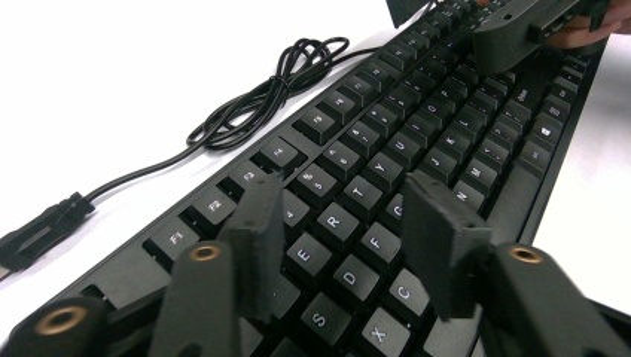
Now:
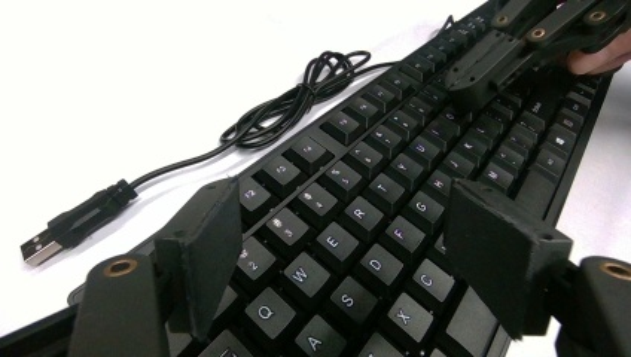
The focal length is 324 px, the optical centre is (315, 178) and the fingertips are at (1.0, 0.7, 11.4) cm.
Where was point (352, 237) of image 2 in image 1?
[325, 249]
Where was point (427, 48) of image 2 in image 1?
[409, 33]
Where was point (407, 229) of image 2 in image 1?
[383, 237]
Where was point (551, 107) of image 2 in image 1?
[537, 95]
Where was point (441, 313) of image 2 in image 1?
[418, 327]
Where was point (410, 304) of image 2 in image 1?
[385, 319]
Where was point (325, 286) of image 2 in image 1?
[296, 304]
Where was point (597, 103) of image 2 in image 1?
[584, 88]
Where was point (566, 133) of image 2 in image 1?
[552, 122]
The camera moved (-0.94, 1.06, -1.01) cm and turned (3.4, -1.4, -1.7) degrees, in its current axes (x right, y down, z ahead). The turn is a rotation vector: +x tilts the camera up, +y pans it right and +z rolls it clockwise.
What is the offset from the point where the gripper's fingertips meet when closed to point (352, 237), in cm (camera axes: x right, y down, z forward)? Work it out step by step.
In image 1: (325, 249)
Lens distortion: small
Without the rotation = (325, 249) rotated by (-3.4, 1.4, 1.7) degrees = (331, 270)
Parallax in y = 270 − 237 = 33 px
Pixels from centre = 270 − 178 = 92 px
Depth = (focal length × move down − pixels from centre × move ahead) ÷ parallax = (324 × 1.06 − 92 × (-1.01)) ÷ 33 = (343.44 − (-92.92)) ÷ 33 = 436.36 ÷ 33 = 13.2 cm
Right of the camera = (x − centre x) × depth ÷ focal length = (352 − 315) × 13.2 ÷ 324 = 1.5 cm
Down from the camera = (y − centre y) × depth ÷ focal length = (237 − 178) × 13.2 ÷ 324 = 2.4 cm
Offset = (right, down, depth) − fingertips = (1.5, 2.4, 13.2) − (1.0, 0.7, 11.4) = (0.5, 1.7, 1.8) cm
If I closed now, would that point be between the fingertips? no
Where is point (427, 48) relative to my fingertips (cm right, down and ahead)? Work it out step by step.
In image 1: (409, 33)
Lens distortion: small
Without the rotation = (409, 33) rotated by (-3.4, 1.4, 1.7) degrees = (419, 57)
Parallax in y = 57 − 48 = 9 px, too small to triangulate
Depth by eye ≈ 24.1 cm
Right of the camera = (x − centre x) × depth ÷ focal length = (427 − 315) × 24.1 ÷ 324 = 8.3 cm
Down from the camera = (y − centre y) × depth ÷ focal length = (48 − 178) × 24.1 ÷ 324 = -9.7 cm
Offset = (right, down, depth) − fingertips = (8.3, -9.7, 24.1) − (1.0, 0.7, 11.4) = (7.3, -10.4, 12.7) cm
If I closed now, would that point be between the fingertips? no
